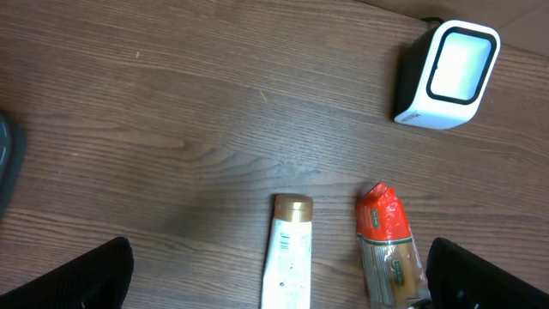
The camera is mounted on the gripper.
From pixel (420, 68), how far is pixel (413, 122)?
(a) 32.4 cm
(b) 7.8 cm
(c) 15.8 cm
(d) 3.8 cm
b
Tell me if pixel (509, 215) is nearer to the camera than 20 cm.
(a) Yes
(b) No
b
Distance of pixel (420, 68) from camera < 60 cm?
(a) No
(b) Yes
b
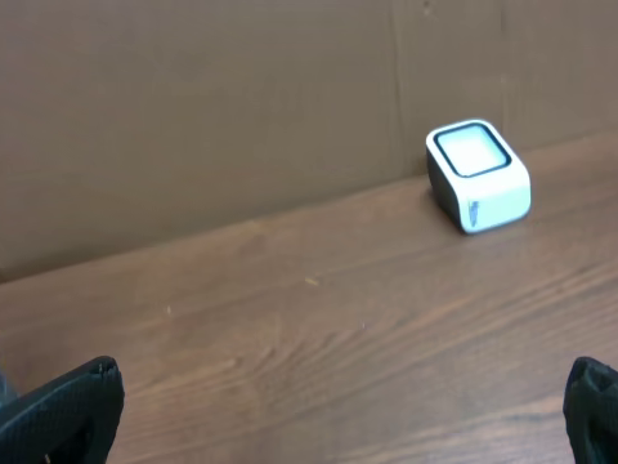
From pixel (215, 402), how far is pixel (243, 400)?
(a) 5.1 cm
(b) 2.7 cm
b
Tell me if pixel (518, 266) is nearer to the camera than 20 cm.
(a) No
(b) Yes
a
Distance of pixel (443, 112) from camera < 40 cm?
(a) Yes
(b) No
b
